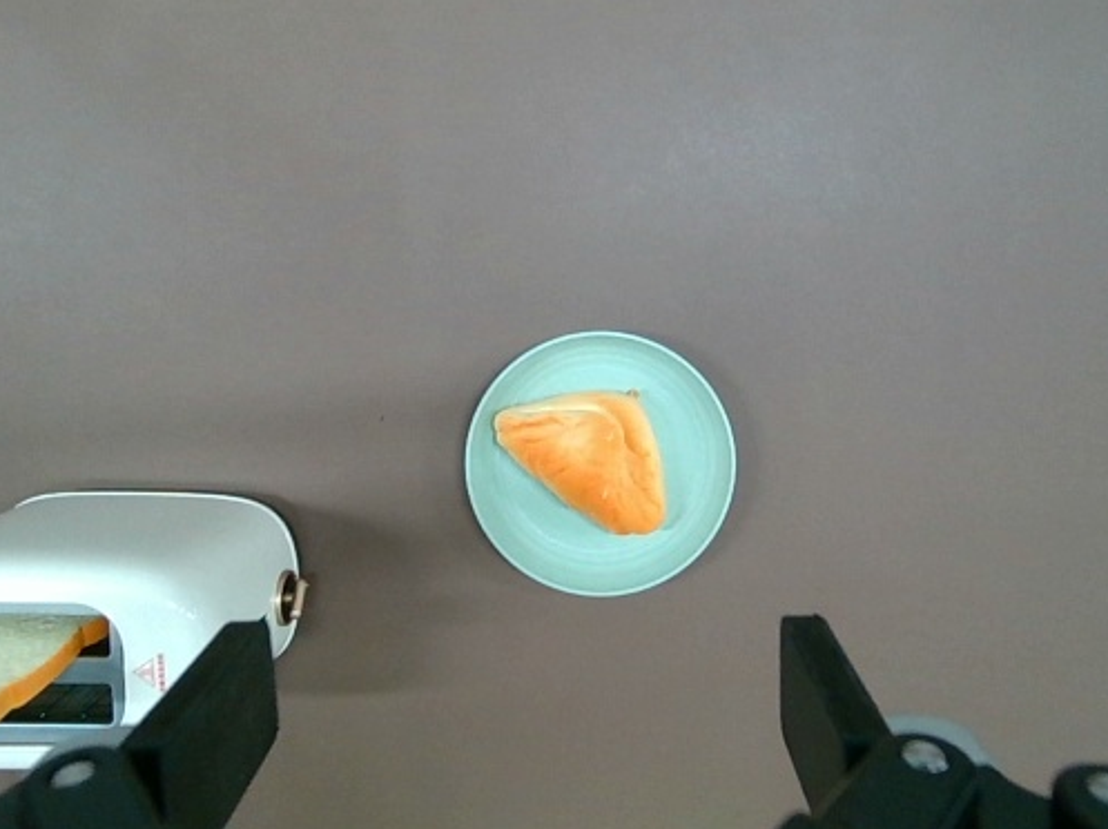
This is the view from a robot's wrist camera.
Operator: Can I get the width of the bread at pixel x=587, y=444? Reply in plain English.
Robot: Edge to edge, the bread at pixel x=587, y=444 spans 95 mm.
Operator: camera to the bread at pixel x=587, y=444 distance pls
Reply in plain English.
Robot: The photo places the bread at pixel x=587, y=444 at a depth of 620 mm.
